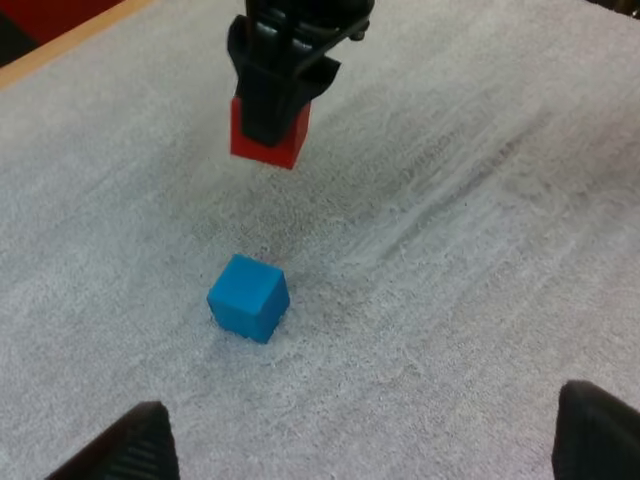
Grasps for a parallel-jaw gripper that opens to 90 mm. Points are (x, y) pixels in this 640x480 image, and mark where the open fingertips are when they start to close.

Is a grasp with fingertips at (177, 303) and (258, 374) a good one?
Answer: No

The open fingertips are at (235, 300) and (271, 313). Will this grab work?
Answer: No

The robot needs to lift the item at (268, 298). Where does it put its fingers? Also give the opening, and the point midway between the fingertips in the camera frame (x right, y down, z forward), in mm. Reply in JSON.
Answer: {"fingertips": [[216, 273], [293, 343]], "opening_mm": 87, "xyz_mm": [-57, 40, 438]}

